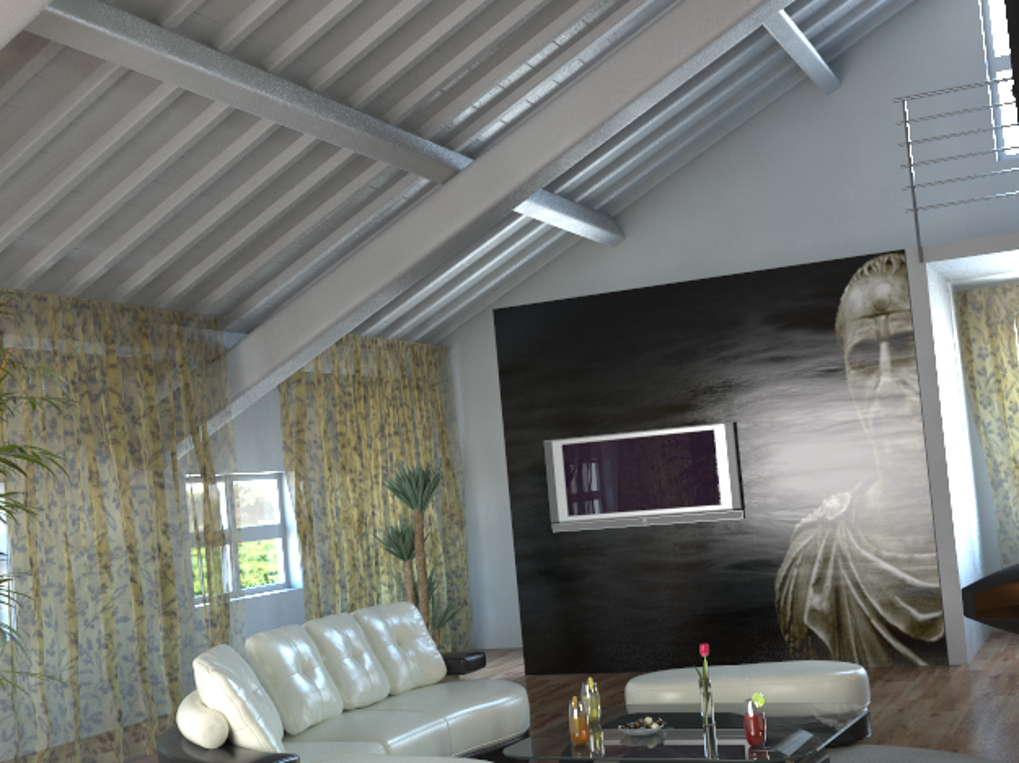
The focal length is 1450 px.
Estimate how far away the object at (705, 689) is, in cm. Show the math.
Opposite edges: (702, 642), (707, 725)
Actual span ~ 33.1 cm
Span in the image = sqrt((707 - 702)**2 + (725 - 642)**2) = 83 px
Depth = focal length * actual span / span in the image = 1450 * 33.1 / 83 = 578.3 cm
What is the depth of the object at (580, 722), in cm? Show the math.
Opposite edges: (576, 697), (580, 747)
Actual span ~ 19.3 cm
Span in the image = sqrt((580 - 576)**2 + (747 - 697)**2) = 50 px
Depth = focal length * actual span / span in the image = 1450 * 19.3 / 50 = 559.7 cm
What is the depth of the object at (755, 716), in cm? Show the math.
Opposite edges: (755, 693), (755, 747)
Actual span ~ 19.6 cm
Span in the image = 747 - 693 = 54 px
Depth = focal length * actual span / span in the image = 1450 * 19.6 / 54 = 526.3 cm
